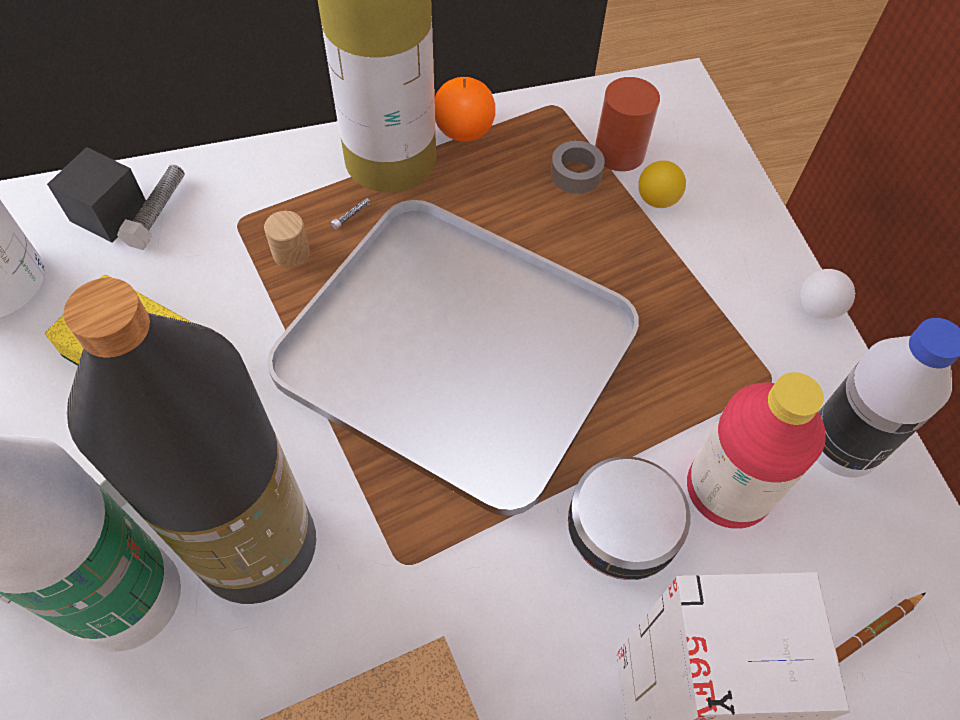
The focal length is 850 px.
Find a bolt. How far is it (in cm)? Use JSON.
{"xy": [151, 209], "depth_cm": 75.4}
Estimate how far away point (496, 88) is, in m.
1.211
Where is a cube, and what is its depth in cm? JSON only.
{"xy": [97, 193], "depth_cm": 72.1}
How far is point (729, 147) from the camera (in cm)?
83.1
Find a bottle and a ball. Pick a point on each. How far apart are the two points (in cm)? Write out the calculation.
Bottle: at (186, 443), depth ≈ 39.6 cm
Ball: at (827, 294), depth ≈ 69.9 cm
Difference in the image plane ≈ 43.3 cm
Depth difference = 69.9 − 39.6 = 30.3 cm
Distance = √(difference in the image plane² + depth difference²) = √(43.3² + 30.3²) = 52.8 cm
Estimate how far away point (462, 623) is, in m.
0.596
